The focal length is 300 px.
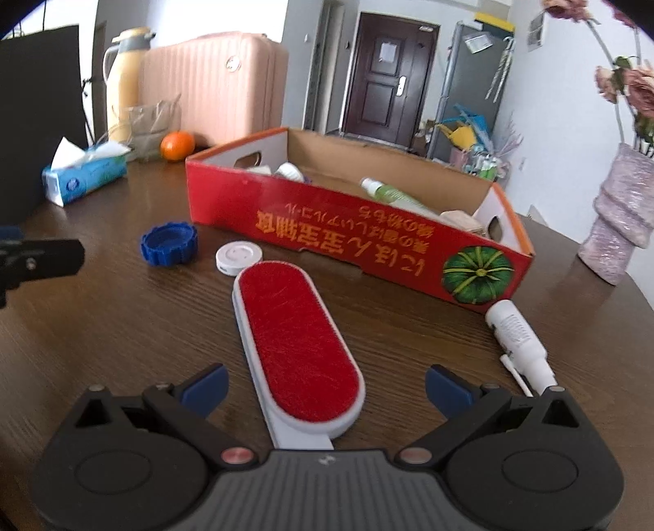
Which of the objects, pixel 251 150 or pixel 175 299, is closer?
pixel 175 299

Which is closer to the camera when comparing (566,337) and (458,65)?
(566,337)

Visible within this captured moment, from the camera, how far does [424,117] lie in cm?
381.7

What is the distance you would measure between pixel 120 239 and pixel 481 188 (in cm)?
46.8

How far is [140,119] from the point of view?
440 mm

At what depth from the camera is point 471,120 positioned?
6.359ft

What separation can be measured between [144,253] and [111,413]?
0.695 ft

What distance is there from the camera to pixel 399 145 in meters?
4.225

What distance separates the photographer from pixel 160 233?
10.00 inches

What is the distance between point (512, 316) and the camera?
21.2cm

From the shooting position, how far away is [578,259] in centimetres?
41.7

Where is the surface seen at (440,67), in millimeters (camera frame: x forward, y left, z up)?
(3253, -1615, 3287)

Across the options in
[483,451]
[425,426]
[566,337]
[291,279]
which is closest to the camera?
[483,451]

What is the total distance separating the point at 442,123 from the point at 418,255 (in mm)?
2803

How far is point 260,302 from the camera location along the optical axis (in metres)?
0.187

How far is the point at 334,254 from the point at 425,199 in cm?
23.6

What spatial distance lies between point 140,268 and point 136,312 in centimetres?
5.8

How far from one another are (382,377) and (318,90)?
3978 mm

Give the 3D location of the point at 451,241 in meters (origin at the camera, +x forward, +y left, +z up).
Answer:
(0.220, -0.095, 0.042)

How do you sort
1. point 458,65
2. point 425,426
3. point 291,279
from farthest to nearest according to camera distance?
1. point 458,65
2. point 291,279
3. point 425,426

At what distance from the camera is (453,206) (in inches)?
16.31

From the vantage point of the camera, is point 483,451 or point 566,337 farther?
point 566,337

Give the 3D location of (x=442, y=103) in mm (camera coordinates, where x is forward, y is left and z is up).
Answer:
(2310, -1075, 1806)
